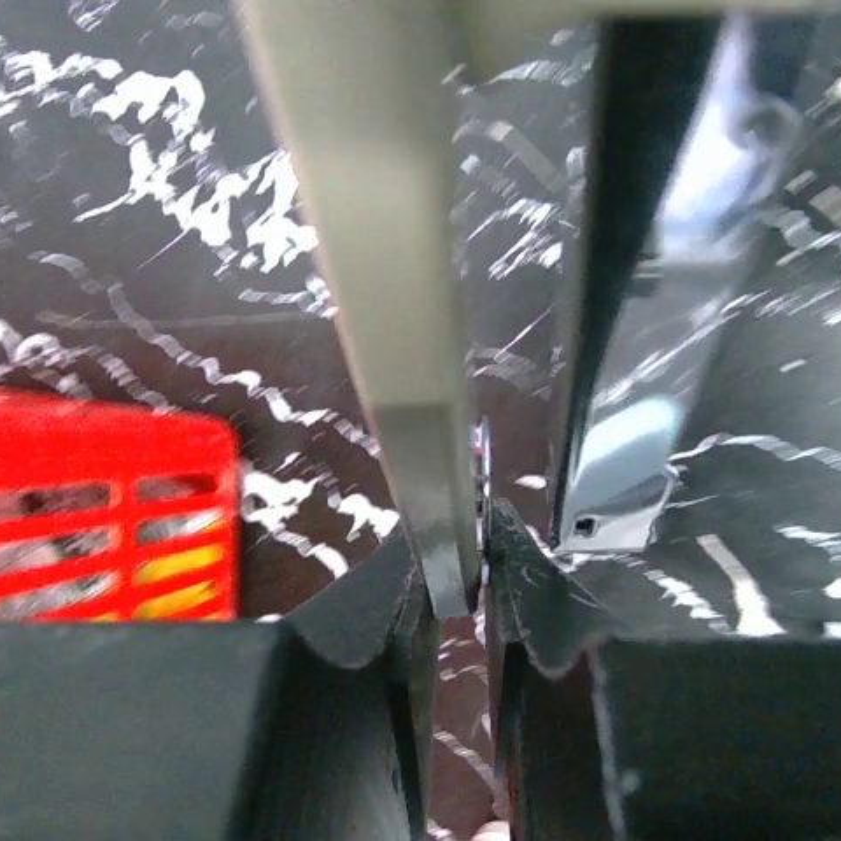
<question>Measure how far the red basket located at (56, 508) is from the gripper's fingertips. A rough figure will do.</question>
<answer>Around 0.13m.</answer>
